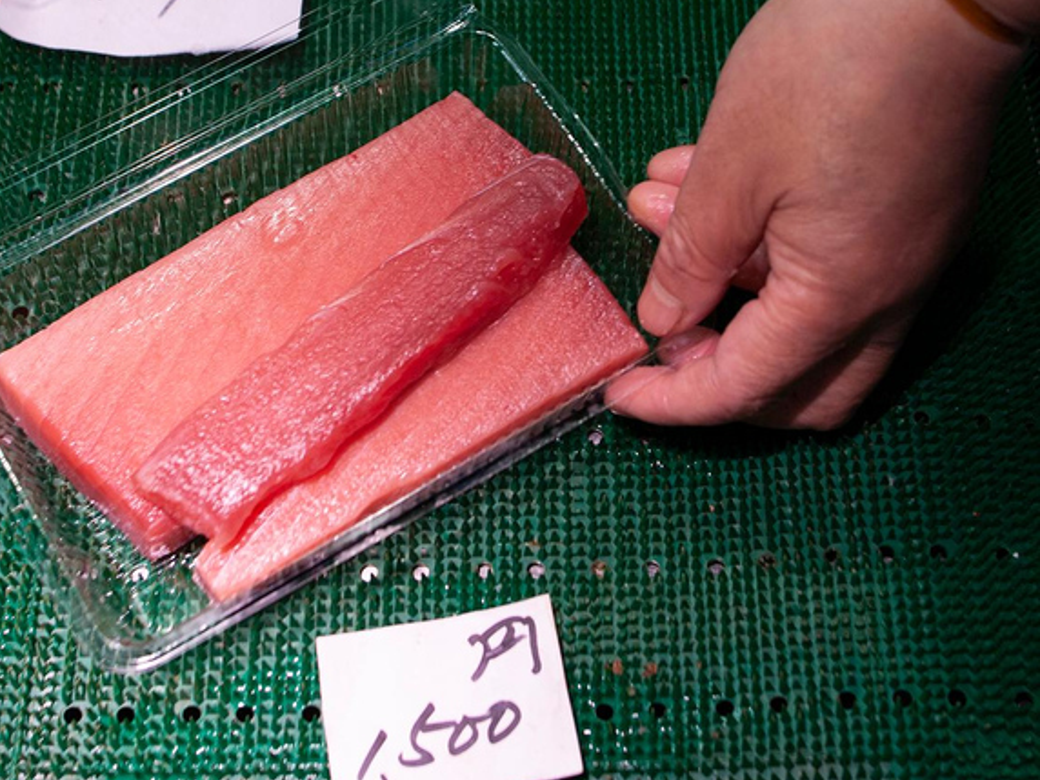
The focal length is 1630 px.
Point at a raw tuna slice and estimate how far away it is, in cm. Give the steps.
Position in the image: (231, 306)
Edge pixels: (39, 448), (482, 117)
Span in the image = √((482 - 39)² + (448 - 117)²) = 553 px
Physical span ≈ 14.7 cm
Depth = focal length × physical span / span in the image = 1630 × 14.7 / 553 = 43.3 cm
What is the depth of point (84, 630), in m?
0.403
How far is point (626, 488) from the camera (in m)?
0.426
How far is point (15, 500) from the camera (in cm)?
41.9
